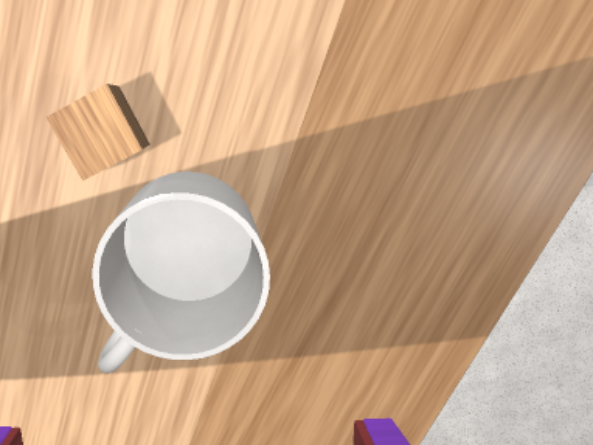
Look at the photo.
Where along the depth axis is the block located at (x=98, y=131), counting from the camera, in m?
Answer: 0.247 meters.
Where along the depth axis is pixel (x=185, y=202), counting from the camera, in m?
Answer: 0.293 meters.
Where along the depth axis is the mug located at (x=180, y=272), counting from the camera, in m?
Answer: 0.302 meters.
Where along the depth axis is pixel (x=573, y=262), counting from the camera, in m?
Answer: 1.075 meters.
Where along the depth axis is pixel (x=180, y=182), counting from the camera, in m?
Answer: 0.251 meters.
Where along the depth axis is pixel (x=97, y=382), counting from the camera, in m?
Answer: 0.313 meters.
